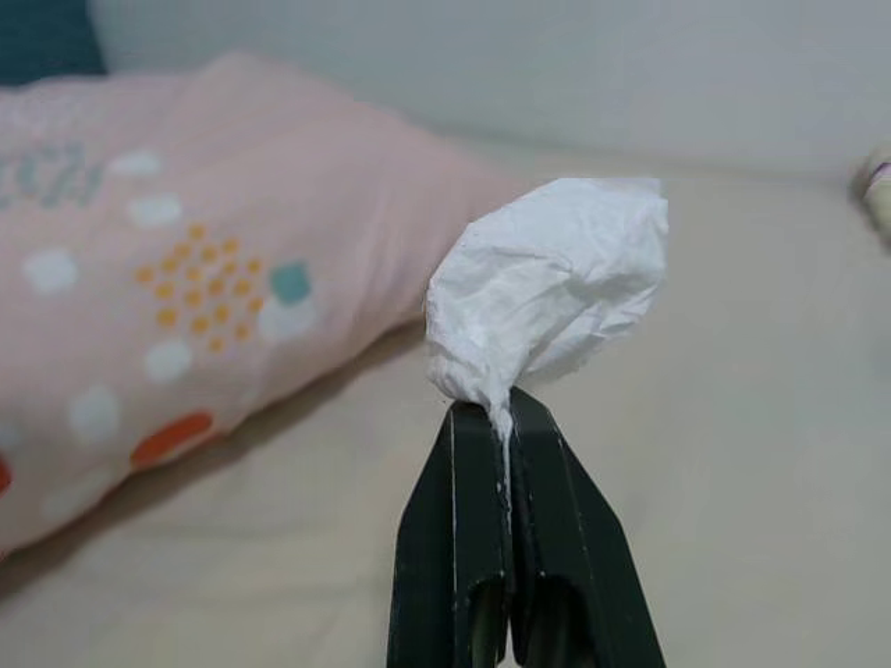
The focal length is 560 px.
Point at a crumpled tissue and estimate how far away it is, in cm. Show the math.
Position in the image: (549, 284)
Edge pixels: (486, 215), (602, 343)
Size in pixels = √((602 - 486)² + (343 - 215)²) = 173 px
Physical size ≈ 3.7 cm
Depth = focal length × physical size / size in pixels = 560 × 3.7 / 173 = 12.0 cm
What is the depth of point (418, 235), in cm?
37.3
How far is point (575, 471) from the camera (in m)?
0.080
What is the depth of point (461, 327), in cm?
10.6
